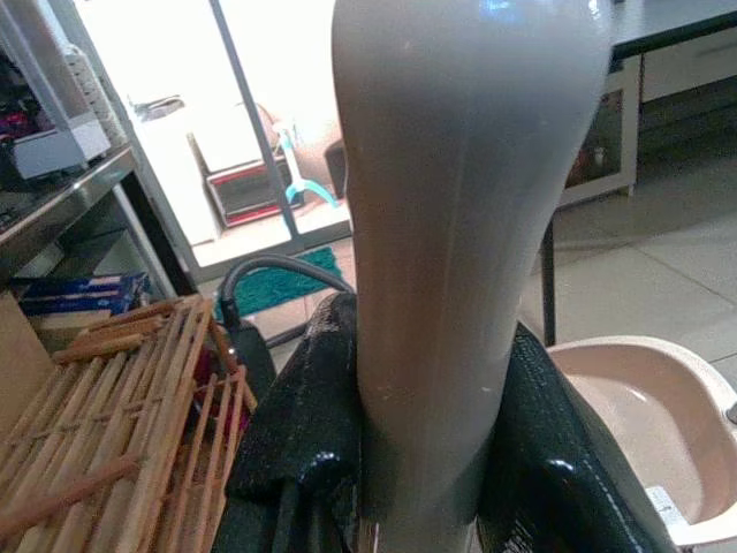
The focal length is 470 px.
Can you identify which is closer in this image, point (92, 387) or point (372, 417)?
point (372, 417)

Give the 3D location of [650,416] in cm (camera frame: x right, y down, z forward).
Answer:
(33.8, 17.2, 56.7)

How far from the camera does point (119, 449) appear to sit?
602 mm

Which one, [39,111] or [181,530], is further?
[39,111]

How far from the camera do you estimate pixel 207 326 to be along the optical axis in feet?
2.992

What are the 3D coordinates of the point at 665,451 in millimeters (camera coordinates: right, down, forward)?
(335, 202, 533)

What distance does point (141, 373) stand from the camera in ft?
2.438

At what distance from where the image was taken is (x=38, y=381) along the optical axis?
806mm

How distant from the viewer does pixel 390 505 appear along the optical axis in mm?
69

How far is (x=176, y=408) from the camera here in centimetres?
64.1

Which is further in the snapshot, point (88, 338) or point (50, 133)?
point (50, 133)

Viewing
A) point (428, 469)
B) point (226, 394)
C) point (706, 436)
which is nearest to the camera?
point (428, 469)

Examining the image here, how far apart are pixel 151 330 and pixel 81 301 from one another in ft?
0.993

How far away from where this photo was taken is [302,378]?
63 millimetres

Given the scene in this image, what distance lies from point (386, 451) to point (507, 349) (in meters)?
0.022

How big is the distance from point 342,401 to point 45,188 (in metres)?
1.276

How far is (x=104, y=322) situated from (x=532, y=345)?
0.972m

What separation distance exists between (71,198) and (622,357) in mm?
1134

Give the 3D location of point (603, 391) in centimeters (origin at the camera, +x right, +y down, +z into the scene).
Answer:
(30.7, 15.4, 61.7)

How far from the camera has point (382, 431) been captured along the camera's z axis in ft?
0.206

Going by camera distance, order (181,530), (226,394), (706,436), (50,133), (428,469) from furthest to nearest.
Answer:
(50,133), (226,394), (181,530), (706,436), (428,469)

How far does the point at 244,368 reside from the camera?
3.212 ft

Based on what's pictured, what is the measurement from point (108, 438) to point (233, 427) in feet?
0.865
